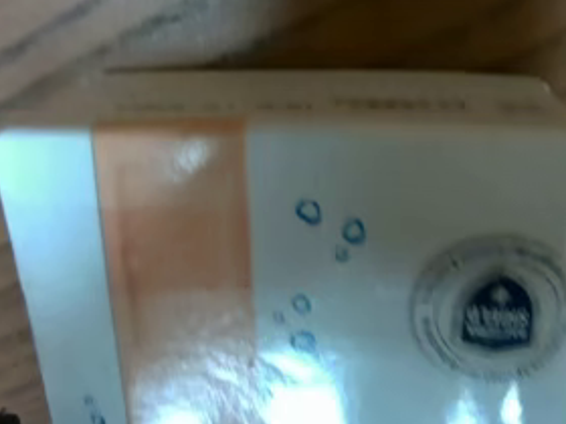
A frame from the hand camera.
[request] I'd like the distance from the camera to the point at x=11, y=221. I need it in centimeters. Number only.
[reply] 8.8
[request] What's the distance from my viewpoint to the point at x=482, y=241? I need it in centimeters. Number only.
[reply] 8.2
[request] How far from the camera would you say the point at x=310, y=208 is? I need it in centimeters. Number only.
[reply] 8.4
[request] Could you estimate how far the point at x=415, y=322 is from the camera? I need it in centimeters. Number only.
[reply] 8.8
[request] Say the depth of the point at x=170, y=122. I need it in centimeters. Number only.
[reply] 8.3
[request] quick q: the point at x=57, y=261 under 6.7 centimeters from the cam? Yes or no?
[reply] No
